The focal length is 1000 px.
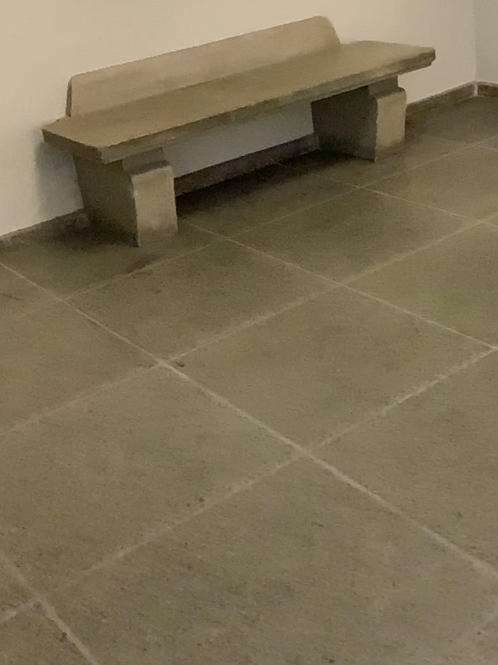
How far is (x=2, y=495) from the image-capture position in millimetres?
2437

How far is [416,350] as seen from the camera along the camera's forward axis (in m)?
2.80

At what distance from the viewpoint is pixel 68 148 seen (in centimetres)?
385

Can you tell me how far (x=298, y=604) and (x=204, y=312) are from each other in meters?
1.39

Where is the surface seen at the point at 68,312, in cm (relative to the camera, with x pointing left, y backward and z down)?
(59, -335, -7)

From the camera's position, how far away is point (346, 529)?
2147 mm

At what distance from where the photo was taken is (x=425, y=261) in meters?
3.34

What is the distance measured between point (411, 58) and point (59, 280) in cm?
181

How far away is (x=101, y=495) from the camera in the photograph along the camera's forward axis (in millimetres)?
2382

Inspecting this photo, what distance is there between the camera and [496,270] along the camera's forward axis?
319cm

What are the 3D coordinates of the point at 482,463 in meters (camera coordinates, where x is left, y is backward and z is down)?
(-0.53, -2.29, 0.30)

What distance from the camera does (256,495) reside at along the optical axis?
7.54ft

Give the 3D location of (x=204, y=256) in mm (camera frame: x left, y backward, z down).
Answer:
(160, -3639, -278)

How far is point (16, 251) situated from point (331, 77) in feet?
4.76

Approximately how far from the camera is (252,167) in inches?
174
